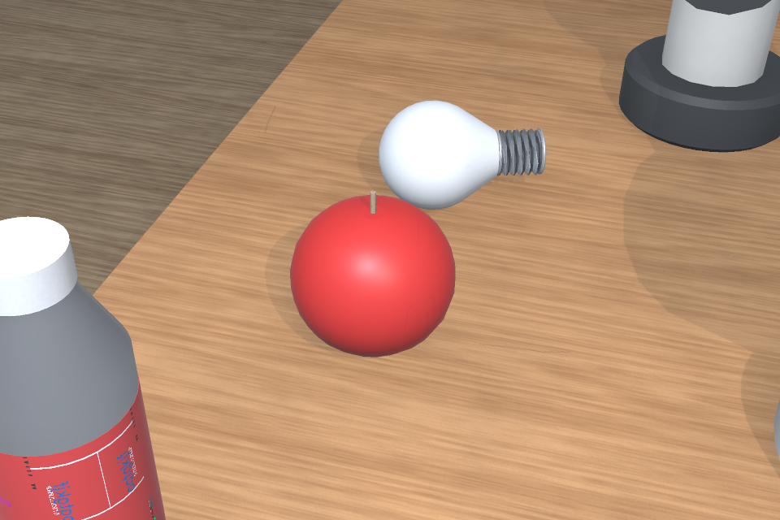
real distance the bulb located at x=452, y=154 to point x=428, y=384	13.4 cm
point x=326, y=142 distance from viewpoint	60.8 cm
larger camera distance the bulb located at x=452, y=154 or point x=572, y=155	point x=572, y=155
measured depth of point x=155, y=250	51.5 cm
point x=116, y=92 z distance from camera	235.4 cm
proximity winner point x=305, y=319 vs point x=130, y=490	point x=130, y=490
